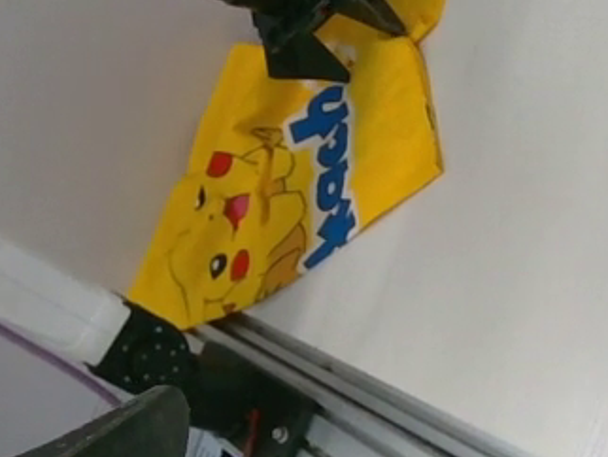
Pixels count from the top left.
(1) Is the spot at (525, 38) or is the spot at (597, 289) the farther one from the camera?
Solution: the spot at (525, 38)
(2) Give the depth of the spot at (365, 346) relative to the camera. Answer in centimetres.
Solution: 57.0 cm
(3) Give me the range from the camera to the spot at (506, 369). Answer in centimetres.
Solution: 44.9 cm
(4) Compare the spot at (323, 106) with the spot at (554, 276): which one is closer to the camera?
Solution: the spot at (554, 276)
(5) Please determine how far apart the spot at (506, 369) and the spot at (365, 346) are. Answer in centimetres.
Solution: 14.5 cm
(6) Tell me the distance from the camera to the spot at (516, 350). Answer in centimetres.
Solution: 44.9 cm
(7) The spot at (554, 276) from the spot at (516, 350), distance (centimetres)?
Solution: 5.2 cm
